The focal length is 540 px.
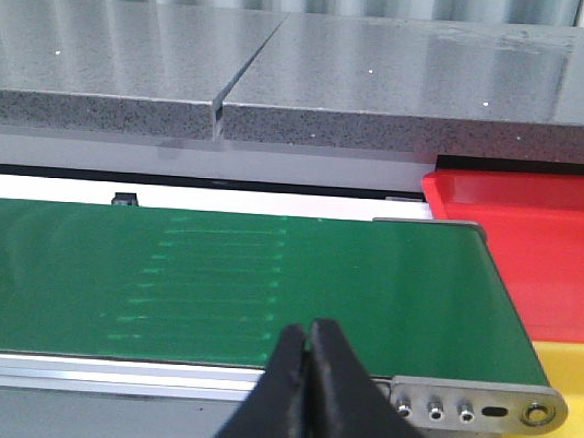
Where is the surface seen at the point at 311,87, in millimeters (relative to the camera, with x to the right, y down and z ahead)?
(21, -140, 576)

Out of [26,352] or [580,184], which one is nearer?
[26,352]

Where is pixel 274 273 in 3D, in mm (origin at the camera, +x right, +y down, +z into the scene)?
(-10, 33, 320)

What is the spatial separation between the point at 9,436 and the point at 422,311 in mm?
227

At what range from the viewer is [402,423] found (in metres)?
0.07

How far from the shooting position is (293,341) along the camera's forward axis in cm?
10.2

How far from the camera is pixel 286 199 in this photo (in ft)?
1.82

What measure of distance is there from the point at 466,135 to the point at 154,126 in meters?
0.30

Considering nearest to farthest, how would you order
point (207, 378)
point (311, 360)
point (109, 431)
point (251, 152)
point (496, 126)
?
point (311, 360)
point (207, 378)
point (109, 431)
point (496, 126)
point (251, 152)

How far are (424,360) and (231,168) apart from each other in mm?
354

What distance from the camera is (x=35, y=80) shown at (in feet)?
1.84

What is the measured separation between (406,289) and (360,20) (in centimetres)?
77.5

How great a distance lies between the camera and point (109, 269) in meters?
0.32

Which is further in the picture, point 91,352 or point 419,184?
point 419,184

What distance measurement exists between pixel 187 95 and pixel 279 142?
0.335 feet

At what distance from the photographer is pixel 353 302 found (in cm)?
29.8

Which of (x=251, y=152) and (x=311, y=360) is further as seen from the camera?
(x=251, y=152)

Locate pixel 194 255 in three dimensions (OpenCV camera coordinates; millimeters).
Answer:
(-60, 22, 335)

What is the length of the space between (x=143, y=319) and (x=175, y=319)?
0.02m

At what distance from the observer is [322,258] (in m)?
0.34

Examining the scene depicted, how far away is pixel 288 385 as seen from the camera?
0.283 ft

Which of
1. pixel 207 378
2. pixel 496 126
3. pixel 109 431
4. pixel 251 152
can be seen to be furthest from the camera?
pixel 251 152

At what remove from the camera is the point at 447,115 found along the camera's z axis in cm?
50.9
